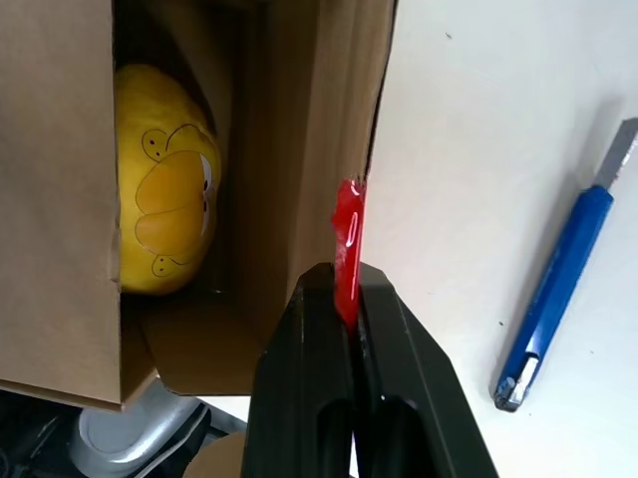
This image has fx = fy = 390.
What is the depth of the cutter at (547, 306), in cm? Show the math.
True size ≈ 15.6 cm
Edge pixels: (502, 409), (631, 117)
Size in the image = √((631 - 502)² + (409 - 117)²) = 319 px
Distance = focal length · true size / size in the image = 390 · 15.6 / 319 = 19.1 cm
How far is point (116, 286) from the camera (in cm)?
9.6
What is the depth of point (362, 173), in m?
0.076
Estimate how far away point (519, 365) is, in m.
0.202
